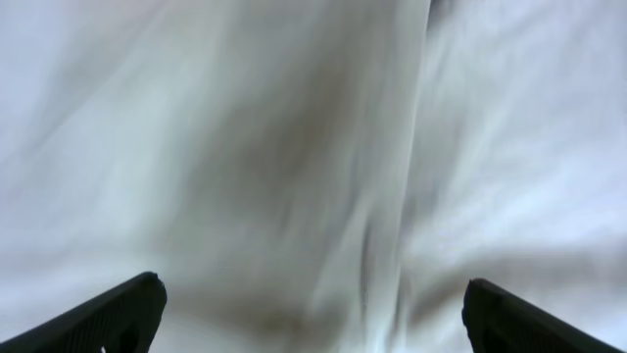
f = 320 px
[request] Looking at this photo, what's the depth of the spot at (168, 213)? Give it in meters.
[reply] approximately 0.185 m
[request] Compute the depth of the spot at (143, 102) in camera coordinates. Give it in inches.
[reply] approximately 6.4 in
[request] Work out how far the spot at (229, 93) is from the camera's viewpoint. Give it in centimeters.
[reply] approximately 16.2 cm
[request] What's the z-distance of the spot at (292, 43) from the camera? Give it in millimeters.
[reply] approximately 153 mm
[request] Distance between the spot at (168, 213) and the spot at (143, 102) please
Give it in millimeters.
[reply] approximately 64 mm
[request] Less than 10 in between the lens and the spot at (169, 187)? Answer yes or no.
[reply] yes
